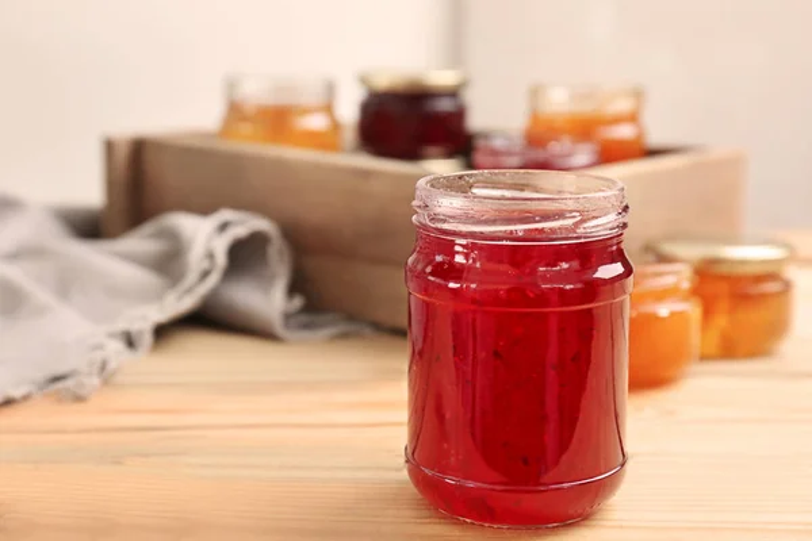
What is the length of the gold metal lid at <724, 254> at its widest or tallest, whichever is longer?
A) 0.122 m
B) 0.065 m
Answer:
B
0.025 m of clearance, enough for the jar of orange jam at <736, 292>?
A) No
B) Yes
Answer:
A
Please report the distance between the lens and the wooden crate.
A) 0.867 m
B) 0.127 m
C) 0.241 m
D) 0.457 m
Answer:
A
